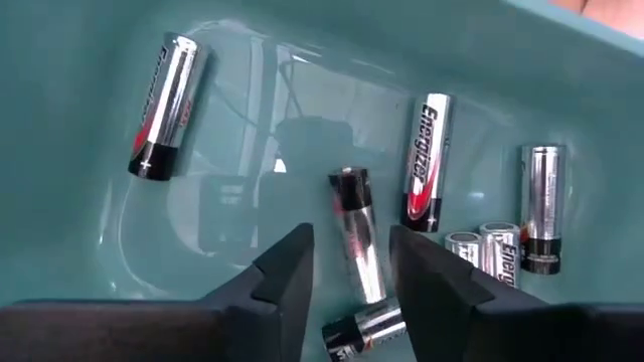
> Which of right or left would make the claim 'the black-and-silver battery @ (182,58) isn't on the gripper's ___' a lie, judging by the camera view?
left
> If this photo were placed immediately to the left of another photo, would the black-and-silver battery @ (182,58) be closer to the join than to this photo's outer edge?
no
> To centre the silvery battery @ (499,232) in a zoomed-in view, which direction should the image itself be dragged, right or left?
left
